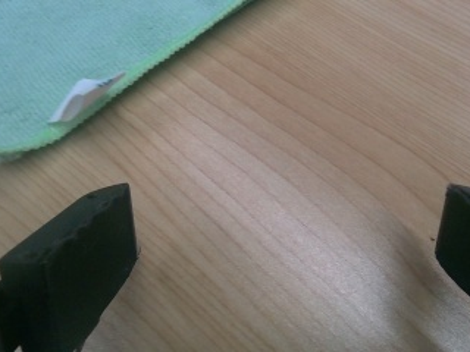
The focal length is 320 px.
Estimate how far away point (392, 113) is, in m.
0.132
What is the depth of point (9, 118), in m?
0.129
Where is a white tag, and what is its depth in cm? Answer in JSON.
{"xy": [81, 94], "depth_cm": 12.1}
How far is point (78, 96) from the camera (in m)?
0.121
